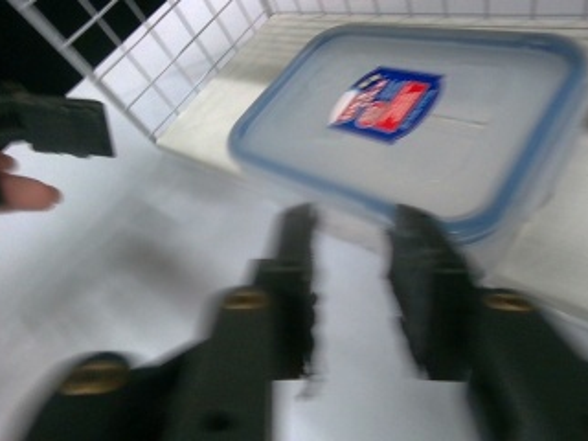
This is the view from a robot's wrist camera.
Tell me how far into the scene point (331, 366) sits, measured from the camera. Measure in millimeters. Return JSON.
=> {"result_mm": 170}
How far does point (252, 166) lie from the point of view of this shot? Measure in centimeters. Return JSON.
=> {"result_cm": 17.1}
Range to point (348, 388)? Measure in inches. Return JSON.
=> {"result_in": 6.4}
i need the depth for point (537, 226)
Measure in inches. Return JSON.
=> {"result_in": 6.0}
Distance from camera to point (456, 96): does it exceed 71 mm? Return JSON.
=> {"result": true}
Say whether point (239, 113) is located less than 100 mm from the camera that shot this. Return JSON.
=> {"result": false}
